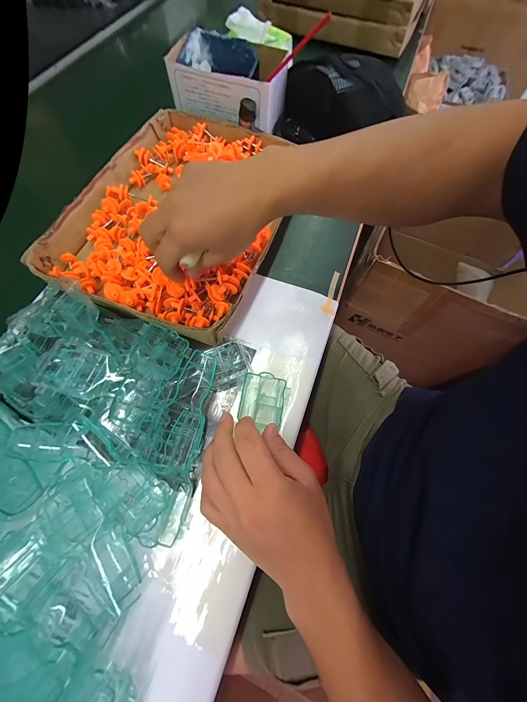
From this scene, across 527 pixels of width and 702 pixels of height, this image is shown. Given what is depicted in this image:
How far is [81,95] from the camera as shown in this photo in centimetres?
81.8

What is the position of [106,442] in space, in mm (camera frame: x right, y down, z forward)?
(-155, 90, 241)

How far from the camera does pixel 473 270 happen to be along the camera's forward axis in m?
0.859

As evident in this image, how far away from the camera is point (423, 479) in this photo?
0.291 meters

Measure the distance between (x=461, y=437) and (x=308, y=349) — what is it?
21.2 centimetres

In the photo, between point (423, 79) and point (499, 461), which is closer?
point (499, 461)

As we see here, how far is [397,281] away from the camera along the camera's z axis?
0.629 meters

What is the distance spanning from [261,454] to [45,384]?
0.215 m

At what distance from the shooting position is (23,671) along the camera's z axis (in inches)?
6.87

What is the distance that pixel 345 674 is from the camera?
16.8cm

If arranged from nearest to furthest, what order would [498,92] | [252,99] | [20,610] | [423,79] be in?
[20,610] → [252,99] → [423,79] → [498,92]

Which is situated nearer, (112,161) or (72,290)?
(72,290)

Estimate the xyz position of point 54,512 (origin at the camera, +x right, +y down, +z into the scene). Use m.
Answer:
(-0.201, 0.155, 0.234)

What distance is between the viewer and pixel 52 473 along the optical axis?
245 millimetres

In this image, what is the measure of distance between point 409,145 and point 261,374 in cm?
24.8

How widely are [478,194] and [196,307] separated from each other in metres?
0.309

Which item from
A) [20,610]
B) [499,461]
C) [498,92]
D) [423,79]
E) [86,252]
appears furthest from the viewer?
[498,92]

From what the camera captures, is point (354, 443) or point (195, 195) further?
point (354, 443)

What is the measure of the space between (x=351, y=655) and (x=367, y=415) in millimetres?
290

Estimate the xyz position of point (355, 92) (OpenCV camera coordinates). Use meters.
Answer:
(0.150, -0.421, 0.398)

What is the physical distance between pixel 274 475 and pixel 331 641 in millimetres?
117

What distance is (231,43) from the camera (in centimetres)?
42.7

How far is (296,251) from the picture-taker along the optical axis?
1.246ft
